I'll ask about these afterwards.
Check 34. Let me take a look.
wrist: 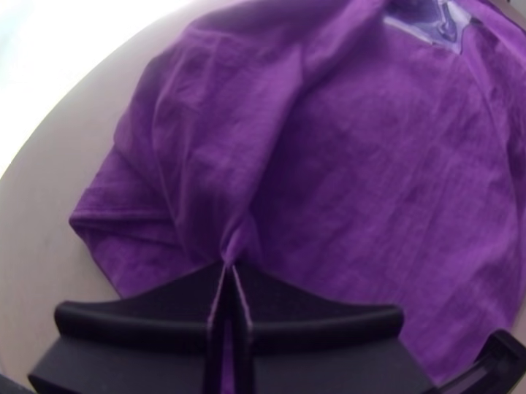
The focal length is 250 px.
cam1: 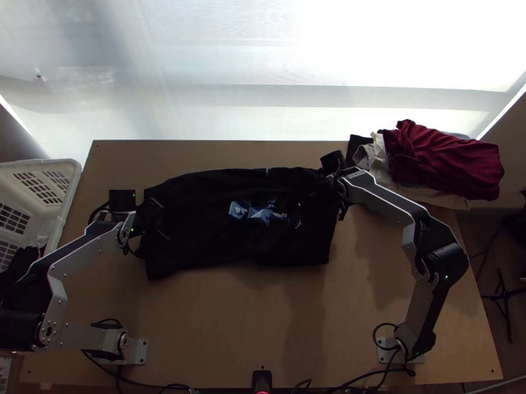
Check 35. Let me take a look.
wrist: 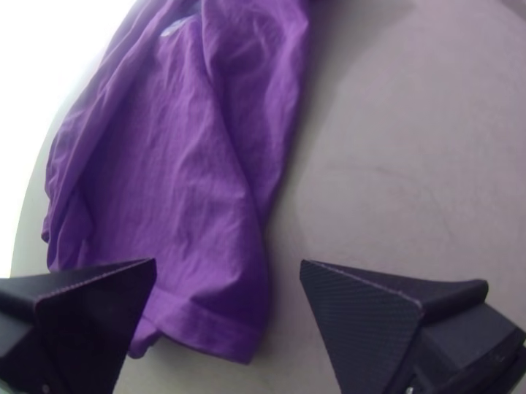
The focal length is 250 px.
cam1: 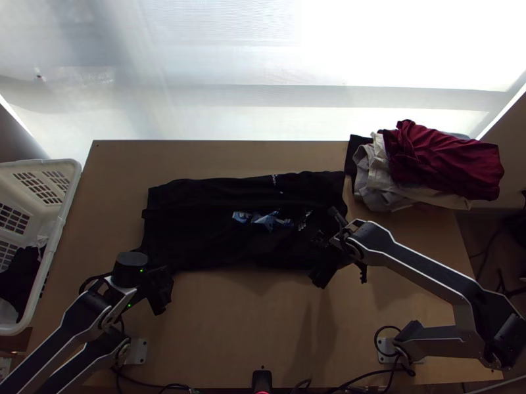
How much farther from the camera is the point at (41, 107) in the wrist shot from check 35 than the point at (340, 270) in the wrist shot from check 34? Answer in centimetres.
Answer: 27.7
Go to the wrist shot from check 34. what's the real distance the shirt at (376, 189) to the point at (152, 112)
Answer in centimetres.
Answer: 14.5
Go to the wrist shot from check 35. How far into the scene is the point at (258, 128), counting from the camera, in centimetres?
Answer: 17.3
